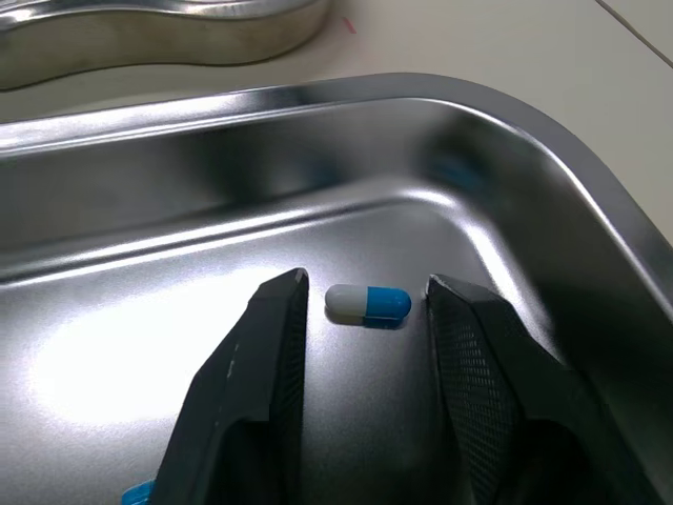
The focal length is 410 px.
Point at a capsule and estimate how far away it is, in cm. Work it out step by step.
Location: (370, 302)
Endpoints: (325, 299), (410, 305)
Apparent size = √((410 − 325)² + (305 − 299)²) = 85 px
Physical size ≈ 2.1 cm
Distance = focal length × physical size / apparent size = 410 × 2.1 / 85 = 10.1 cm
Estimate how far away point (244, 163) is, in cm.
10.1
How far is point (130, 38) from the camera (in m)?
0.125
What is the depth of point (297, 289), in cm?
8.6
